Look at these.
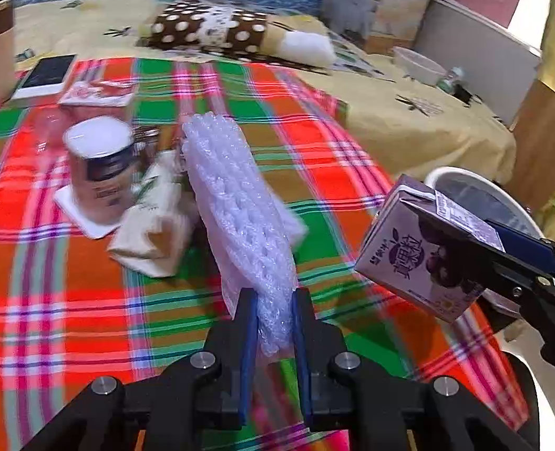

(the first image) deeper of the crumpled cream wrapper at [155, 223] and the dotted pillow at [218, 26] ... The dotted pillow.
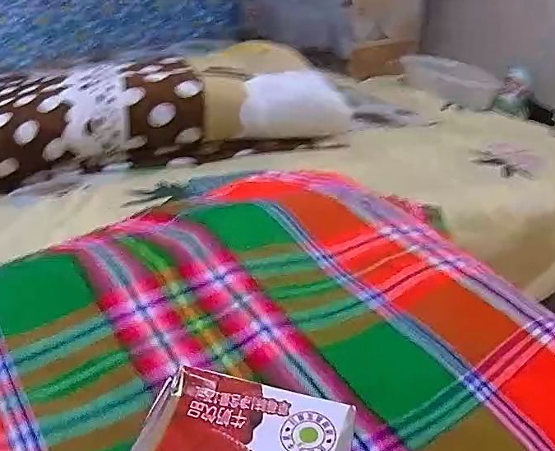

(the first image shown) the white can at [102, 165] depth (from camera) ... 0.177 meters.
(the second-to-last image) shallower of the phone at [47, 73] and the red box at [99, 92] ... The red box.
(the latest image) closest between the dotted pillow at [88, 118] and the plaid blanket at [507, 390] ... The plaid blanket.
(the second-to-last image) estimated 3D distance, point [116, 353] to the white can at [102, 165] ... 0.111 meters.
